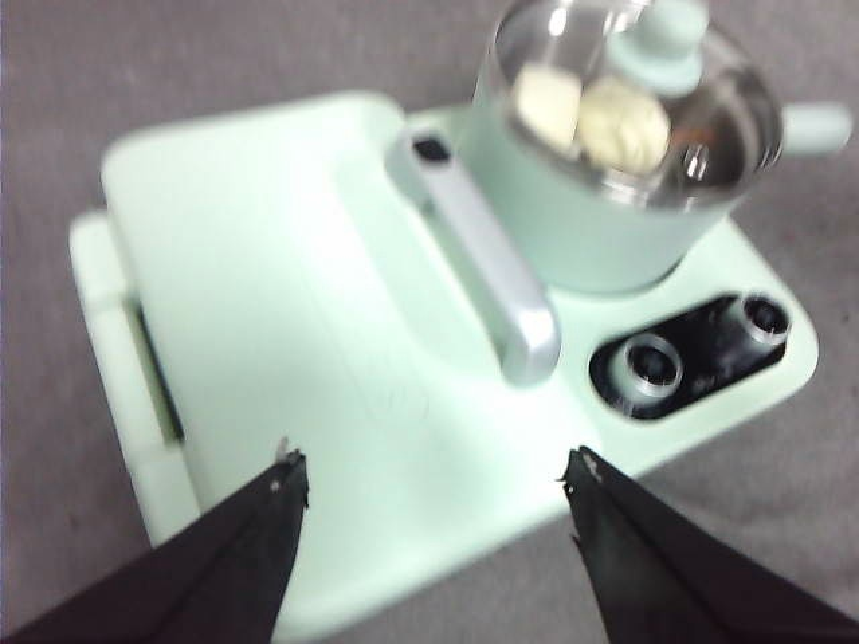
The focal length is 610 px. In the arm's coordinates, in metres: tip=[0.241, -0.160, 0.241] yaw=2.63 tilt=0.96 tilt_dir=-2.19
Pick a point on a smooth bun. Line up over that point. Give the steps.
Smooth bun: at (548, 106)
Where the gripper would land: (388, 594)
Error right in the image ≈ 0.068 m
Error up in the image ≈ 0.230 m
Image right, in the arm's axes = (cos(yaw), sin(yaw)) = (cos(2.63), sin(2.63)) = (-0.872, 0.490)
Image up, in the arm's axes = (-sin(yaw), cos(yaw)) = (-0.490, -0.872)
Move = error right · image right + error up · image up = 0.068 · (-0.872, 0.490) + 0.230 · (-0.490, -0.872) = (-0.172, -0.167) m
New position = tip + move = (0.241, -0.160) + (-0.172, -0.167) = (0.069, -0.327) m
Distance to move = √((-0.172)² + (-0.167)²) = 0.240 m
Already lined up (within 0.02 m)? 0.240 ≥ 0.02, so no
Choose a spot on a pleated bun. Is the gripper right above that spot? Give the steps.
Pleated bun: at (622, 128)
Where the gripper would land: (388, 594)
Error right in the image ≈ 0.112 m
Error up in the image ≈ 0.229 m
Image right, in the arm's axes = (cos(yaw), sin(yaw)) = (cos(2.63), sin(2.63)) = (-0.872, 0.490)
Image up, in the arm's axes = (-sin(yaw), cos(yaw)) = (-0.490, -0.872)
Move = error right · image right + error up · image up = 0.112 · (-0.872, 0.490) + 0.229 · (-0.490, -0.872) = (-0.210, -0.145) m
New position = tip + move = (0.241, -0.160) + (-0.210, -0.145) = (0.031, -0.305) m
Distance to move = √((-0.210)² + (-0.145)²) = 0.255 m
Lined up (within 0.02 m)? 0.255 ≥ 0.02, so no
